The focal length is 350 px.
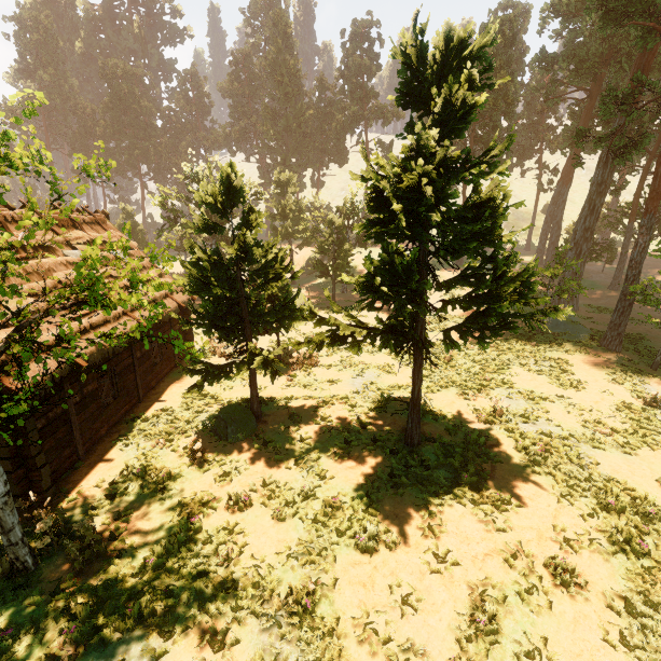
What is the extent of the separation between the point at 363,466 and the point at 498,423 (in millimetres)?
5561

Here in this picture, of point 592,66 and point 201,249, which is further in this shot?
point 592,66

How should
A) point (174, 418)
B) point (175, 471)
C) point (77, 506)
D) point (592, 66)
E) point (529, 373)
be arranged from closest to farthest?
point (77, 506) → point (175, 471) → point (174, 418) → point (529, 373) → point (592, 66)

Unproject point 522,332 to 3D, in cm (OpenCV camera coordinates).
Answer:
(1285, 16, 2319)

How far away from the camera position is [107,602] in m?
7.12

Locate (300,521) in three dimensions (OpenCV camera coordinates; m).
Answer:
(-0.80, 5.06, 9.08)

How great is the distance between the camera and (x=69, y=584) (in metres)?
7.48

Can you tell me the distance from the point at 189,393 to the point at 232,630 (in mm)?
6313

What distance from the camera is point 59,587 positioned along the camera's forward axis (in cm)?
749

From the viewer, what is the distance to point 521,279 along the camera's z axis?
27.8 ft

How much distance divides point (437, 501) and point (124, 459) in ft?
32.6

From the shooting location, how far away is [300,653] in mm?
6395

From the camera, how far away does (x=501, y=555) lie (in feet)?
26.2

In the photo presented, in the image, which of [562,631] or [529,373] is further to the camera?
[529,373]

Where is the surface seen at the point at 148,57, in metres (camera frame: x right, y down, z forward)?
(-35.58, -53.16, 67.76)

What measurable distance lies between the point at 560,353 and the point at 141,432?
21.4m

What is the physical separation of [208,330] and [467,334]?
7684 millimetres

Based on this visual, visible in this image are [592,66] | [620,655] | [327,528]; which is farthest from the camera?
[592,66]

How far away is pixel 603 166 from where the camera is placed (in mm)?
24864

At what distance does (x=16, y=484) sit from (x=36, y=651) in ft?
13.8

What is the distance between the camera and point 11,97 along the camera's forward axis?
430 centimetres

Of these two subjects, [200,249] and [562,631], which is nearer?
[562,631]

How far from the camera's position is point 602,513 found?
8879mm
